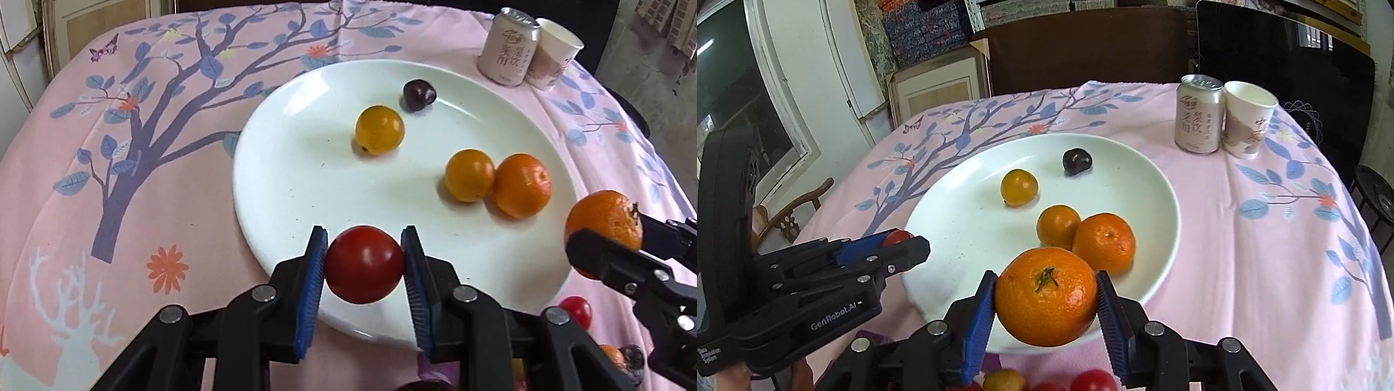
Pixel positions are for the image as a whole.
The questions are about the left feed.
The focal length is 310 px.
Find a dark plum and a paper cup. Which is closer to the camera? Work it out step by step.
Dark plum: pixel (419, 94), depth: about 27.3 cm
Paper cup: pixel (555, 53), depth: about 32.2 cm
Compare the depths: 27.3 < 32.2
Closer: dark plum
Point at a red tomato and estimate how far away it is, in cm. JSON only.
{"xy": [364, 264], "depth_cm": 10.4}
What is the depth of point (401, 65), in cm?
29.6
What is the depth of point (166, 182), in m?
0.205
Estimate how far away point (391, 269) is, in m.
0.105
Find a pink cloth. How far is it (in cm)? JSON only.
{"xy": [116, 111], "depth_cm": 25.2}
